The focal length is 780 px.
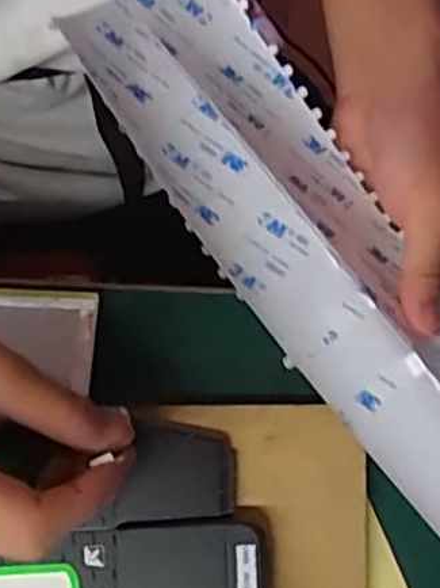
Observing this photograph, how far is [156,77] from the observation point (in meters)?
0.35

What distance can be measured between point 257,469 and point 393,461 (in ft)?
0.24

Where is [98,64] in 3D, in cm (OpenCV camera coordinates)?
(-5.1, -9.8, 34.3)

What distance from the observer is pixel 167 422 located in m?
0.38

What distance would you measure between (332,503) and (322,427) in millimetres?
37

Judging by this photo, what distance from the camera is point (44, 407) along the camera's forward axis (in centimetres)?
32.5

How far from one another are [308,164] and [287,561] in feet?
0.63

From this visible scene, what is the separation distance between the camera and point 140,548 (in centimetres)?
36.3

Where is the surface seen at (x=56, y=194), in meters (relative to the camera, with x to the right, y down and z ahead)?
(-0.114, -0.069, 0.562)

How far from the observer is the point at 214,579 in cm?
35.6

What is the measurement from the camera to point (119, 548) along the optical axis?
0.36m

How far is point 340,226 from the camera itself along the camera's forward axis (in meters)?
0.36

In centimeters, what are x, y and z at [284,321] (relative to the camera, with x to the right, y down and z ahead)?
(2.9, 1.3, 34.0)

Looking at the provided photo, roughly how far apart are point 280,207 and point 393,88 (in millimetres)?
78

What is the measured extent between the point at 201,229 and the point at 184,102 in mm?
62

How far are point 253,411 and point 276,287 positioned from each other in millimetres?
73

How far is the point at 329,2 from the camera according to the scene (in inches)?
15.90

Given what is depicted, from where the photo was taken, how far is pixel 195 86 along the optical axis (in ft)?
1.17
